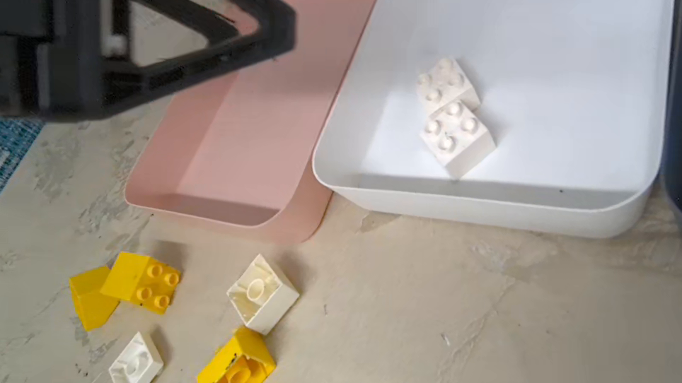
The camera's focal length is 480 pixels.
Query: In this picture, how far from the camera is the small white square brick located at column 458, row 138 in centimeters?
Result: 27.5 centimetres.
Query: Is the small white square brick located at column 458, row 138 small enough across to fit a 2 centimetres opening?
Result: No.
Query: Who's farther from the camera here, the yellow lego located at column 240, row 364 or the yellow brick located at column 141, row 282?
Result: The yellow brick.
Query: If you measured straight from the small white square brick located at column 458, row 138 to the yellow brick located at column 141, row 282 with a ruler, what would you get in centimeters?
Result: 23.9 centimetres.
